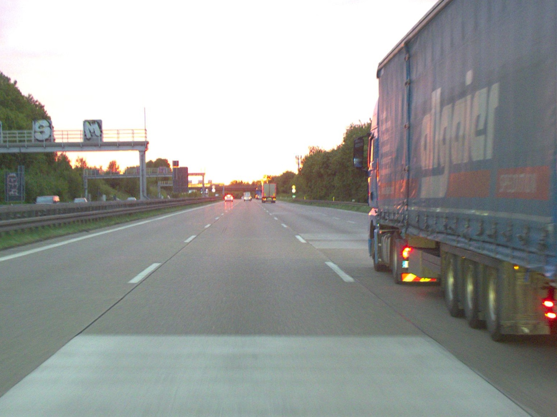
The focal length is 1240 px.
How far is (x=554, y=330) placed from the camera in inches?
434

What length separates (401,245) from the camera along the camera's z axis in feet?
71.2

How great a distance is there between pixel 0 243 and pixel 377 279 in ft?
45.0

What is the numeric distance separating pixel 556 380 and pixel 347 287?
986cm

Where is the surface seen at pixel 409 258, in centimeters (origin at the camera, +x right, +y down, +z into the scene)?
(218, 83, 2066)

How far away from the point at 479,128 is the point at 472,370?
409 cm

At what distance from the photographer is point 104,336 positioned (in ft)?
42.1

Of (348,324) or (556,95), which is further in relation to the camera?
(348,324)

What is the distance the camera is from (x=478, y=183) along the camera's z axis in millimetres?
13856

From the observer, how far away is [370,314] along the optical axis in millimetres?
15431

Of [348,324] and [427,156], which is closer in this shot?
[348,324]

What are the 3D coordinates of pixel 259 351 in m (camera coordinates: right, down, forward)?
(-0.18, 1.35, 11.70)

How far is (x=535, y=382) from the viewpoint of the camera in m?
9.95

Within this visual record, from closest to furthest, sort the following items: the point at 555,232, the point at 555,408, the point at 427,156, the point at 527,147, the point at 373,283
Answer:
the point at 555,408, the point at 555,232, the point at 527,147, the point at 427,156, the point at 373,283

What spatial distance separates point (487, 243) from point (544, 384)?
366cm

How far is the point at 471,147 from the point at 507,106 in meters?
2.10

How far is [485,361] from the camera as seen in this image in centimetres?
1119

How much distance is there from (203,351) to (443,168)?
6005 mm

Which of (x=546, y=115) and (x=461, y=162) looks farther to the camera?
(x=461, y=162)

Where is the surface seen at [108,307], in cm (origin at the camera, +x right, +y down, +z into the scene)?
(-220, 128, 1603)

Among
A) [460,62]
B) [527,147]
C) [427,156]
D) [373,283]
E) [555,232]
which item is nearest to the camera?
[555,232]

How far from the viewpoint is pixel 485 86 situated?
536 inches

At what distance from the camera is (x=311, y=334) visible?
1316 centimetres
